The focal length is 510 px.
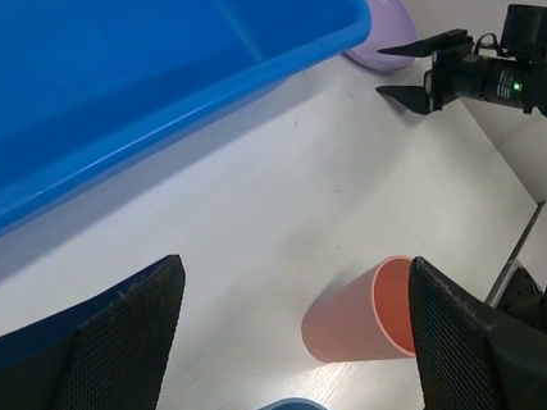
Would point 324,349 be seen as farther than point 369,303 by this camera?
Yes

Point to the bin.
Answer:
(160, 127)

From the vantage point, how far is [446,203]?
699mm

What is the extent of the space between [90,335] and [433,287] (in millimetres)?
76

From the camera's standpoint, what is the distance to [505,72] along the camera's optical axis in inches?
23.18

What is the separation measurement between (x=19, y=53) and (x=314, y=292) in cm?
35.7

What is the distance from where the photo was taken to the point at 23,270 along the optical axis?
398 mm

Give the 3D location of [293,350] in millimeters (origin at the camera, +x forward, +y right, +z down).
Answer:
(488, 20, 141)

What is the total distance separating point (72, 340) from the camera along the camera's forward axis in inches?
3.48

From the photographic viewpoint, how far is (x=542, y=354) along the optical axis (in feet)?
0.249

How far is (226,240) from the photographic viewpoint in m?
0.498

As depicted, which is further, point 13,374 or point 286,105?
point 286,105

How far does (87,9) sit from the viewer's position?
1.697ft

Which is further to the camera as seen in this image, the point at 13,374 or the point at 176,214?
the point at 176,214

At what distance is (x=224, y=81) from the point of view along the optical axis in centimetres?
38.3

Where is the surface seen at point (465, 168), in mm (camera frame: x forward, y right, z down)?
(758, 297, -57)

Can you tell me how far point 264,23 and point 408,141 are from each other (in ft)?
0.864

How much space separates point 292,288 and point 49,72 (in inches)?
12.05
